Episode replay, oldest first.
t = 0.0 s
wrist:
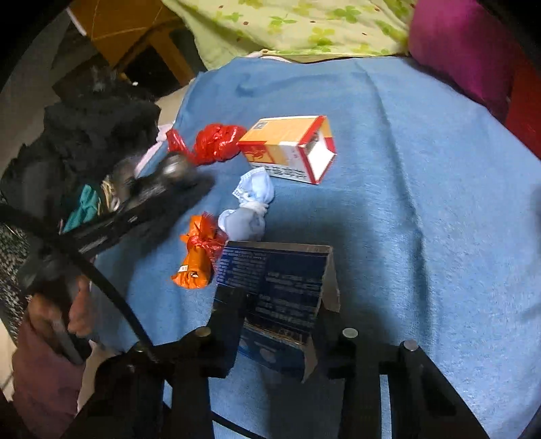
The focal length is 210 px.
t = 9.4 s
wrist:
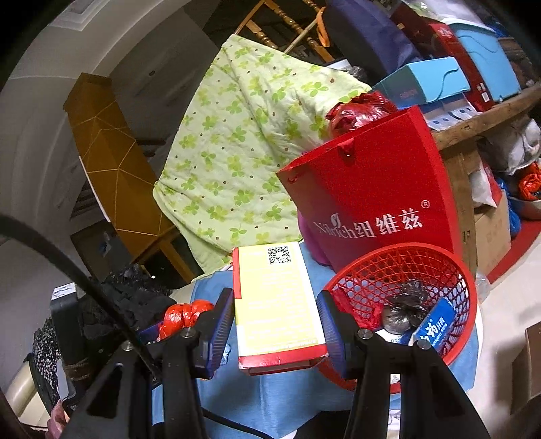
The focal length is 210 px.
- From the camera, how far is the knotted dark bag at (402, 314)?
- 0.252 m
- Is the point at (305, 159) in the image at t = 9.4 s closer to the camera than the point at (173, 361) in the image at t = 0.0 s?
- no
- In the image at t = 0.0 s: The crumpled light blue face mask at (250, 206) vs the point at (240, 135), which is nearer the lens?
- the crumpled light blue face mask at (250, 206)
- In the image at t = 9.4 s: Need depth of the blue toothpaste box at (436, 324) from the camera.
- 0.173 m
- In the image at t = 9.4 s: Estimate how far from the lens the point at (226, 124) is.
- 1.110 m
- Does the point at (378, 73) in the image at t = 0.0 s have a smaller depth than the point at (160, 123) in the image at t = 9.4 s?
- yes
